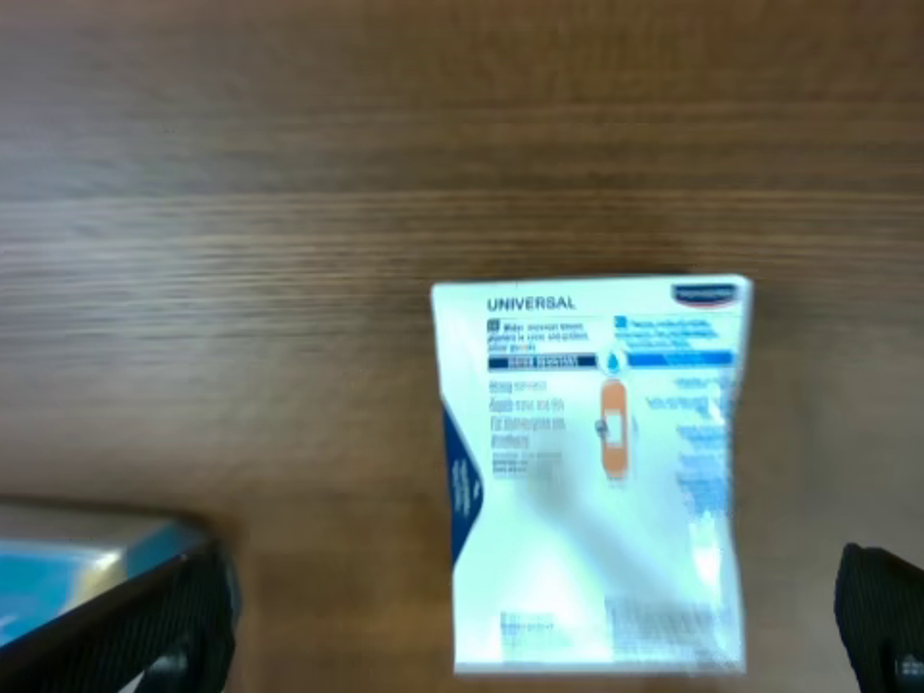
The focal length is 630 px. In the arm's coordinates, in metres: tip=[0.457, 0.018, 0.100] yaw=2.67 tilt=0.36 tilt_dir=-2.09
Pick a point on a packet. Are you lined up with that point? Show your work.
Packet: at (590, 364)
Going straight down, the gripper lands at: (549, 461)
Gap right in the image ≈ 0.011 m
Gap up in the image ≈ 0.026 m
Image right, in the arm's axes = (cos(yaw), sin(yaw)) = (cos(2.67), sin(2.67)) = (-0.891, 0.454)
Image up, in the arm's axes = (-sin(yaw), cos(yaw)) = (-0.454, -0.891)
Move = gap right × image right + gap up × image up = 0.011 × (-0.891, 0.454) + 0.026 × (-0.454, -0.891) = (-0.022, -0.018) m
New position = tip + move = (0.457, 0.018) + (-0.022, -0.018) = (0.435, 0.000) m
Length of the move = √((-0.022)² + (-0.018)²) = 0.028 m
Lined up (within 0.02 m)? 0.028 ≥ 0.02, so no
